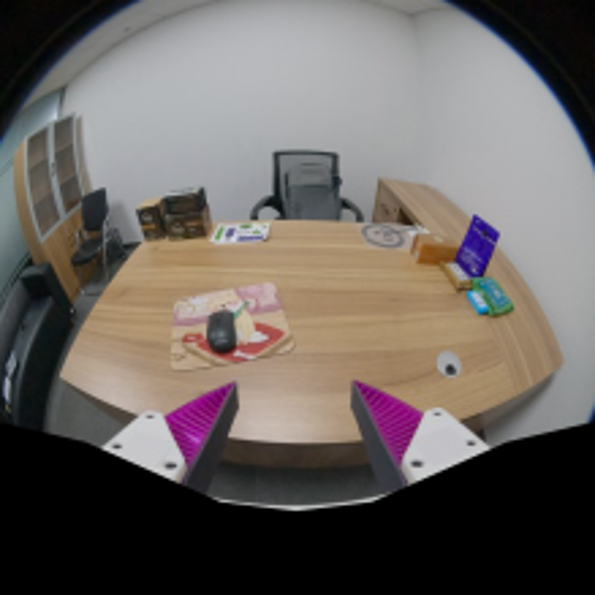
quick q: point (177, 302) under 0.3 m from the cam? no
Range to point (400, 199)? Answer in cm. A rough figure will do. 110 cm
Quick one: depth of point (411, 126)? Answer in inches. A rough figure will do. 53 in
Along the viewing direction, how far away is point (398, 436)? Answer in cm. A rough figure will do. 9 cm
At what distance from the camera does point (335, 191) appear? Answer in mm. 1315 mm
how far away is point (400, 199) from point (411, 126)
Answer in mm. 938 mm
